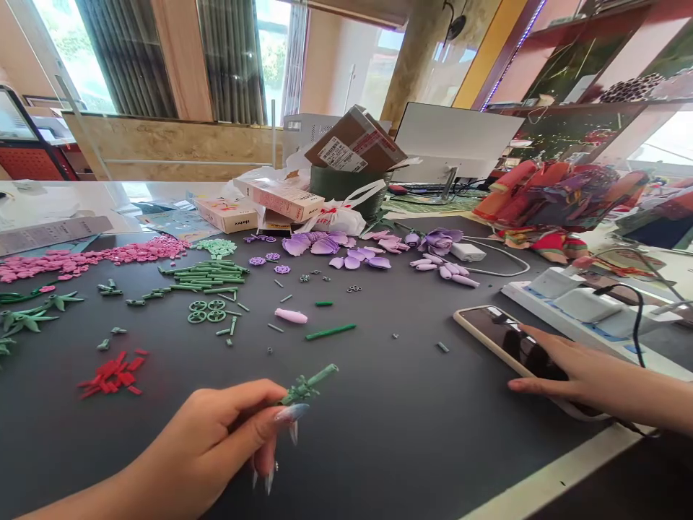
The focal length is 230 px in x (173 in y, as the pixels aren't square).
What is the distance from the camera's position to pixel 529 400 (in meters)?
0.274

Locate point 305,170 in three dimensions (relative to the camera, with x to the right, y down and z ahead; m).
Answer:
(-0.154, -0.433, 0.815)

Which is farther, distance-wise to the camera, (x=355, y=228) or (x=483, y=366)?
(x=355, y=228)

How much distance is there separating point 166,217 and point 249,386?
0.623 meters

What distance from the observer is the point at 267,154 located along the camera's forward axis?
206.1cm

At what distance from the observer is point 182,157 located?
1883 millimetres

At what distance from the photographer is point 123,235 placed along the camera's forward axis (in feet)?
1.382

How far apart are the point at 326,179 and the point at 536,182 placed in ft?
2.019

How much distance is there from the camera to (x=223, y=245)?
43.6 cm

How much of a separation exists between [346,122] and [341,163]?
117 mm

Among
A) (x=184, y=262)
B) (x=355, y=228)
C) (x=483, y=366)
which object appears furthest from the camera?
(x=355, y=228)

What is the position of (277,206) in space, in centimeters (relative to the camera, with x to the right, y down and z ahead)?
(-16.5, -16.8, 51.7)

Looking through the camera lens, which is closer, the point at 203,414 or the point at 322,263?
the point at 203,414

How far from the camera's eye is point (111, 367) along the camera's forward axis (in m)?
0.188

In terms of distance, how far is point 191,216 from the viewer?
0.559m

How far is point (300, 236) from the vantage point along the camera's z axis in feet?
1.624

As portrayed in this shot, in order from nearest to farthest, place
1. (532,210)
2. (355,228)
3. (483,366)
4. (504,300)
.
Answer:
(483,366) → (504,300) → (355,228) → (532,210)

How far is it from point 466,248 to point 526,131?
330.3 centimetres

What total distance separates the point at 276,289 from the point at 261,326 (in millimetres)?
88

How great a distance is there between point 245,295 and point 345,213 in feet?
1.246

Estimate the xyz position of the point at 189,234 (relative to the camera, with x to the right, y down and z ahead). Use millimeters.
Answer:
(-359, -77, 461)

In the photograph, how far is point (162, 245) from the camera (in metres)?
0.398
